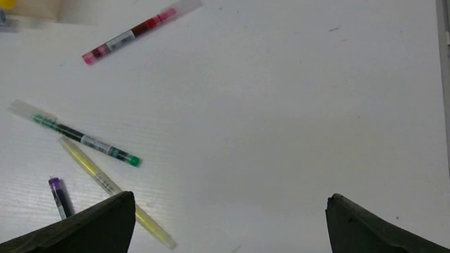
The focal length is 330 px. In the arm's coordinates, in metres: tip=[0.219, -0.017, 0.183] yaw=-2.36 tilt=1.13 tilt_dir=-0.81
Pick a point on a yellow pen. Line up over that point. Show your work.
Yellow pen: at (100, 176)
Going straight down, the gripper lands at: (230, 224)
Gap right in the image ≈ -0.127 m
Gap up in the image ≈ 0.045 m
Image right, in the arm's axes = (cos(yaw), sin(yaw)) = (cos(-2.36), sin(-2.36)) = (-0.710, -0.704)
Image up, in the arm's axes = (-sin(yaw), cos(yaw)) = (0.704, -0.710)
Move = gap right × image right + gap up × image up = -0.127 × (-0.710, -0.704) + 0.045 × (0.704, -0.710) = (0.122, 0.057) m
New position = tip + move = (0.219, -0.017) + (0.122, 0.057) = (0.341, 0.040) m
Distance to move = √(0.122² + 0.057²) = 0.135 m
Lined up before the move (within 0.02 m)? 0.135 ≥ 0.02, so no
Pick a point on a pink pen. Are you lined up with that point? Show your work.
Pink pen: at (140, 28)
Going straight down, the gripper lands at: (230, 224)
Gap right in the image ≈ -0.100 m
Gap up in the image ≈ 0.208 m
Image right, in the arm's axes = (cos(yaw), sin(yaw)) = (cos(-2.36), sin(-2.36)) = (-0.710, -0.704)
Image up, in the arm's axes = (-sin(yaw), cos(yaw)) = (0.704, -0.710)
Move = gap right × image right + gap up × image up = -0.100 × (-0.710, -0.704) + 0.208 × (0.704, -0.710) = (0.217, -0.077) m
New position = tip + move = (0.219, -0.017) + (0.217, -0.077) = (0.436, -0.094) m
Distance to move = √(0.217² + (-0.077)²) = 0.230 m
Lined up (within 0.02 m)? 0.230 ≥ 0.02, so no
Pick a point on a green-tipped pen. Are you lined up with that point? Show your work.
Green-tipped pen: at (75, 134)
Going straight down, the gripper lands at: (230, 224)
Gap right in the image ≈ -0.154 m
Gap up in the image ≈ 0.087 m
Image right, in the arm's axes = (cos(yaw), sin(yaw)) = (cos(-2.36), sin(-2.36)) = (-0.710, -0.704)
Image up, in the arm's axes = (-sin(yaw), cos(yaw)) = (0.704, -0.710)
Move = gap right × image right + gap up × image up = -0.154 × (-0.710, -0.704) + 0.087 × (0.704, -0.710) = (0.171, 0.047) m
New position = tip + move = (0.219, -0.017) + (0.171, 0.047) = (0.390, 0.030) m
Distance to move = √(0.171² + 0.047²) = 0.177 m
Lined up (within 0.02 m)? 0.177 ≥ 0.02, so no
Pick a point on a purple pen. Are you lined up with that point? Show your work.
Purple pen: at (60, 196)
Going straight down, the gripper lands at: (230, 224)
Gap right in the image ≈ -0.161 m
Gap up in the image ≈ 0.025 m
Image right, in the arm's axes = (cos(yaw), sin(yaw)) = (cos(-2.36), sin(-2.36)) = (-0.710, -0.704)
Image up, in the arm's axes = (-sin(yaw), cos(yaw)) = (0.704, -0.710)
Move = gap right × image right + gap up × image up = -0.161 × (-0.710, -0.704) + 0.025 × (0.704, -0.710) = (0.132, 0.096) m
New position = tip + move = (0.219, -0.017) + (0.132, 0.096) = (0.351, 0.079) m
Distance to move = √(0.132² + 0.096²) = 0.163 m
Lined up (within 0.02 m)? 0.163 ≥ 0.02, so no
